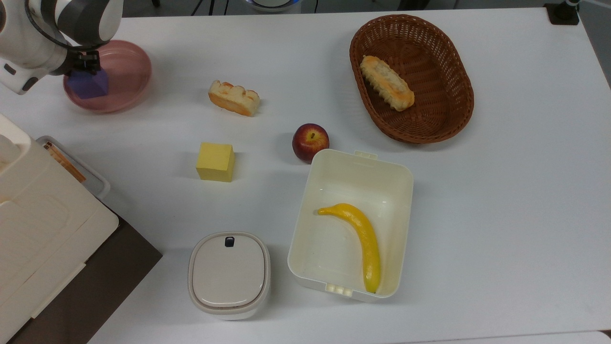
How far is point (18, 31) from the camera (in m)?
0.612
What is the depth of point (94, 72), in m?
0.924
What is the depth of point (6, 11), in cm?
58.7
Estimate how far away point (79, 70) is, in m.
0.863
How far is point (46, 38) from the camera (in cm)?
69.0
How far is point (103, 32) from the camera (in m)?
0.657
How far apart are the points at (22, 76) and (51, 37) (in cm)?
8.8
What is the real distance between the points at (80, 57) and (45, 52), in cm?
14.0
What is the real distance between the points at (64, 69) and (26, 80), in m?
0.080
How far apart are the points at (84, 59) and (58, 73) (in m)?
0.062
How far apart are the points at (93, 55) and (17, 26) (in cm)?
23.6
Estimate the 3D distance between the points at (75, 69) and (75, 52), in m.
0.046
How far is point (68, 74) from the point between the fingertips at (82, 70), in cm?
3.0
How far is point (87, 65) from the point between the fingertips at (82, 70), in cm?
5.4
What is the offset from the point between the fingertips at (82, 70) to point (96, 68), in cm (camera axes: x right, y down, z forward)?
5.9, 0.8, -5.8
